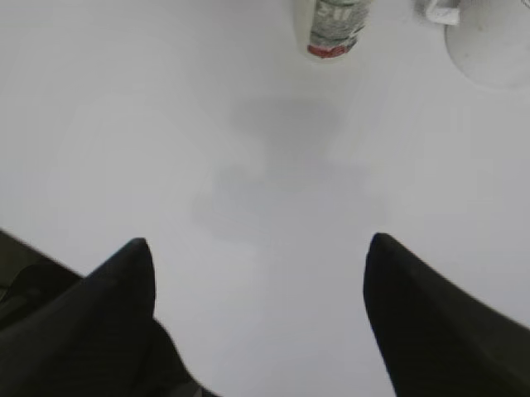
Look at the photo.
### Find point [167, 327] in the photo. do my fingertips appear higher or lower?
Higher.

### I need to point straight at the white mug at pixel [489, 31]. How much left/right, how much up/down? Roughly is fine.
Right by 6 inches / up by 2 inches.

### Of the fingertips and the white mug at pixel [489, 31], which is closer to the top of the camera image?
The white mug at pixel [489, 31].

